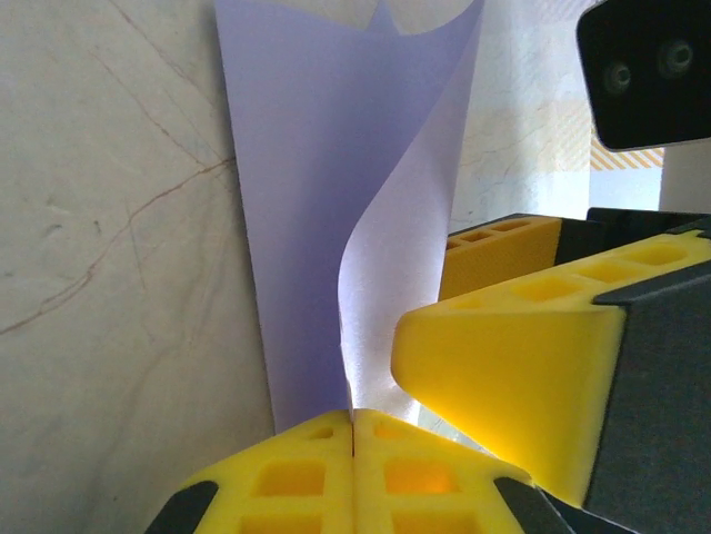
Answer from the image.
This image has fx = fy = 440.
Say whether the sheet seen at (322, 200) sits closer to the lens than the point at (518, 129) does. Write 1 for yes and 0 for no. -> 1
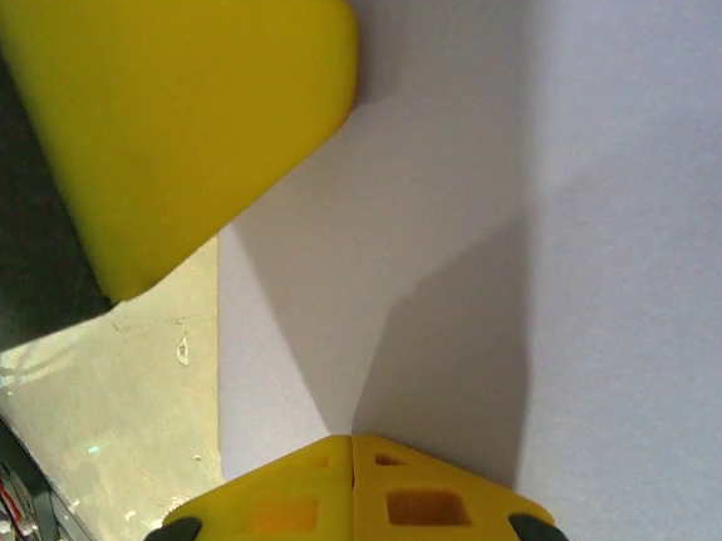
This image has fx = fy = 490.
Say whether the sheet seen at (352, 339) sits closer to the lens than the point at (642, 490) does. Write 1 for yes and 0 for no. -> 0
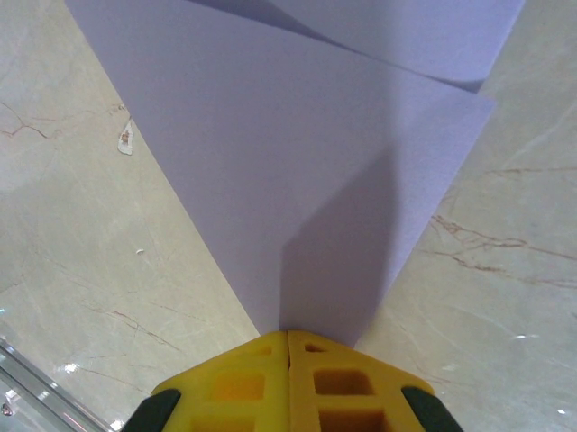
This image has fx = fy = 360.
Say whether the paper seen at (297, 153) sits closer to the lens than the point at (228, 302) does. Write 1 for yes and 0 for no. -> 1
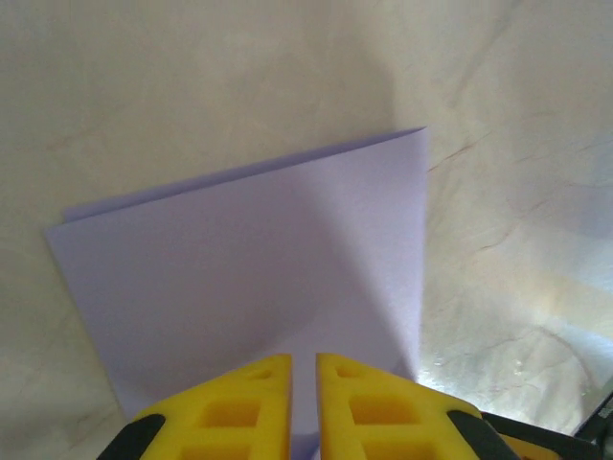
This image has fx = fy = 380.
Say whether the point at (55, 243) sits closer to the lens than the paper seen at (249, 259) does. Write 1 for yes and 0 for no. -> 1
